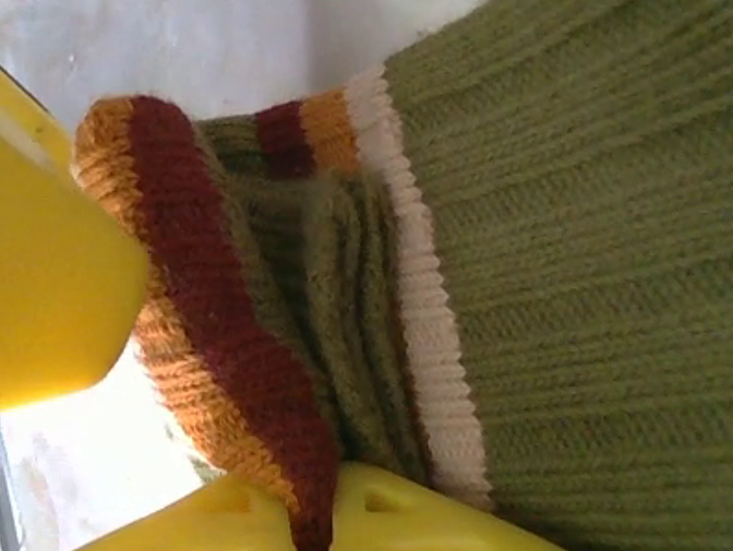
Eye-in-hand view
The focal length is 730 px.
Prompt: Measured from the camera, is pixel (132,28) farther than pixel (420,522)?
Response: Yes

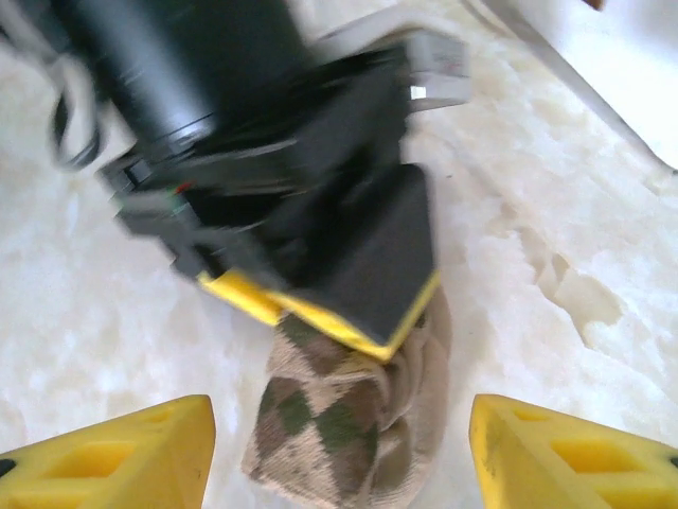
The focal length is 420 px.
Prompt: Measured from the camera, is pixel (514,300) farther than pixel (427,273)?
Response: Yes

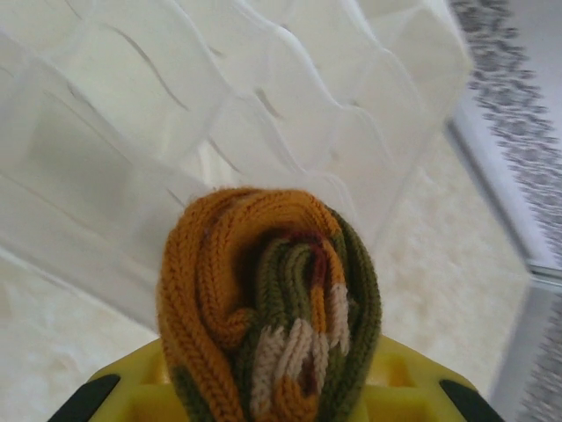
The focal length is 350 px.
Prompt: Measured from the camera, is pixel (29,387) farther than pixel (392,17)?
Response: No

